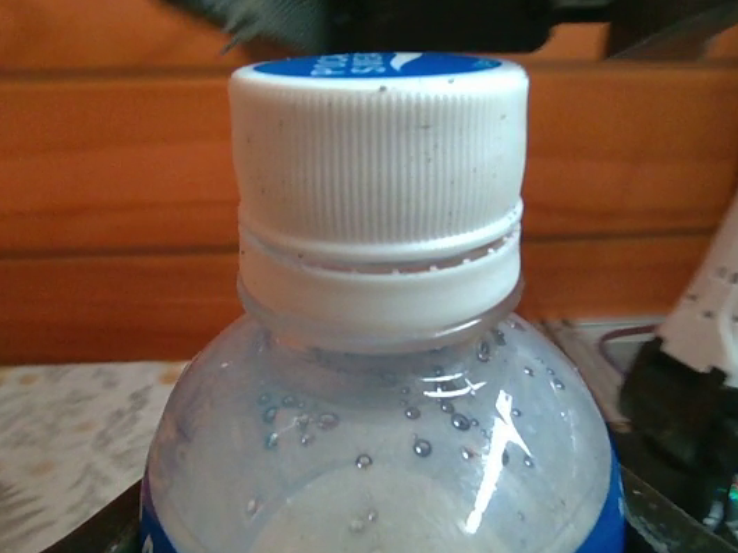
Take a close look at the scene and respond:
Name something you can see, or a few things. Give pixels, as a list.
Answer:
- short clear blue-labelled bottle (376, 503)

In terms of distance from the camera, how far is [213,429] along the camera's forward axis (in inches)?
2.64

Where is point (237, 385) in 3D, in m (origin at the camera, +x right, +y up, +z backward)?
(-0.017, -0.014, -0.070)

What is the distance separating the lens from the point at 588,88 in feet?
1.991

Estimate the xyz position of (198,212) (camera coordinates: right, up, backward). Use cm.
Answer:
(-20.1, 7.5, -64.3)

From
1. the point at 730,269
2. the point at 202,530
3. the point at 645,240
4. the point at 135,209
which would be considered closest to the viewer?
the point at 202,530

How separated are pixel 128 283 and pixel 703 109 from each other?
0.721 m

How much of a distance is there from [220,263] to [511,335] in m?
0.631

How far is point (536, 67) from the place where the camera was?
59.4 centimetres

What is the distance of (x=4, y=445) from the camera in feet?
1.749

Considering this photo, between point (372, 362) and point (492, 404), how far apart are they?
0.61 inches

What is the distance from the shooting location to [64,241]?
65.2cm

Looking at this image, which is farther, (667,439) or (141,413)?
(141,413)

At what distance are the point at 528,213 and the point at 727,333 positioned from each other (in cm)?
33.6

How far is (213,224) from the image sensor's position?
2.133ft

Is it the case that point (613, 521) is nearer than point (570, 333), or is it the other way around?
point (613, 521)

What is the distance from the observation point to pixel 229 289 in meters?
0.684

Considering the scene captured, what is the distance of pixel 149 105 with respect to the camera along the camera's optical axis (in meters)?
0.591
